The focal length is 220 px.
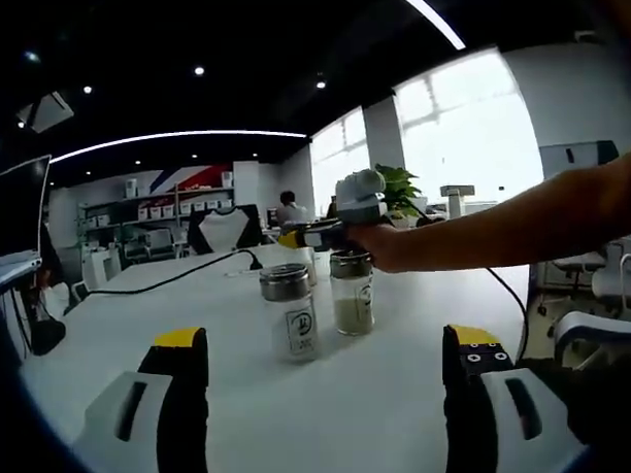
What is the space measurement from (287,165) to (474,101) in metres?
4.554

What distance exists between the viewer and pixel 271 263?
0.664 metres

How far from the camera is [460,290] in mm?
276

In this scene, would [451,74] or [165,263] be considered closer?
[165,263]

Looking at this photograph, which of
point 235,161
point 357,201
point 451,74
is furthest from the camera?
point 235,161

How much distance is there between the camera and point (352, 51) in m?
1.874

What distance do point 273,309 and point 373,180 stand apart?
0.210 meters

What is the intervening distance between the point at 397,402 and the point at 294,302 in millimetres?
112

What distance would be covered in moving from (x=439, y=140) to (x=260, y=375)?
2.714 metres

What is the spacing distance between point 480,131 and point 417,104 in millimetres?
950

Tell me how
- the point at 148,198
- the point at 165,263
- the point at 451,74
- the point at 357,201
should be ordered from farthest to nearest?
the point at 148,198, the point at 451,74, the point at 165,263, the point at 357,201

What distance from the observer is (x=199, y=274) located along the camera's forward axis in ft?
1.870

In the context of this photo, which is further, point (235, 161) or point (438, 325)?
point (235, 161)

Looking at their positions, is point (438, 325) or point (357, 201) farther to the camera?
point (357, 201)

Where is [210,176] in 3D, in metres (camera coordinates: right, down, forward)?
(-2.546, -1.433, 4.683)

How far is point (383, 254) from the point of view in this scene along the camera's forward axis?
0.277 meters

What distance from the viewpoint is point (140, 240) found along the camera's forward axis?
3633mm

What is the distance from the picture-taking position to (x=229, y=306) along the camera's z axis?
0.326 m

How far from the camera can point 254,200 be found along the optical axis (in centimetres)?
508.9

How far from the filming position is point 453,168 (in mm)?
1987

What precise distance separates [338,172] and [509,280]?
3.702 meters

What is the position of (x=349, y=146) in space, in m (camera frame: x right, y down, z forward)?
(0.557, -1.523, 3.434)

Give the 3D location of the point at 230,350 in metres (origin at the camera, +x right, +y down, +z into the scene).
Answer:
(-0.092, 0.122, 0.196)
